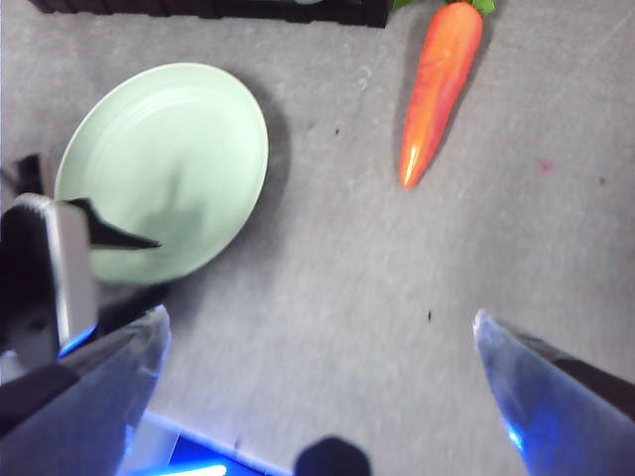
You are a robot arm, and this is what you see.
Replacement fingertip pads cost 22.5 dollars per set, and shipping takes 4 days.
Let me know the depth of the spot at (x=310, y=252).
=> 34.8 cm
Checking: how far is the spot at (x=38, y=416) from my camera right now?
=> 7.7 cm
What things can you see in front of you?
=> I can see a pale green dish, an orange carrot, part of a black object at the top edge, and a black gripper-like device on the left, all over a grey surface.
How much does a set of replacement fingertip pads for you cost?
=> 22.5 dollars
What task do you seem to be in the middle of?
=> It looks like a tabletop task of moving a carrot and a pale green dish, perhaps to put the carrot in the dish.
Tell me whether the spot at (x=76, y=273) is closer to the camera than the carrot located at (x=437, y=84).
=> Yes
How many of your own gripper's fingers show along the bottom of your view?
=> Two
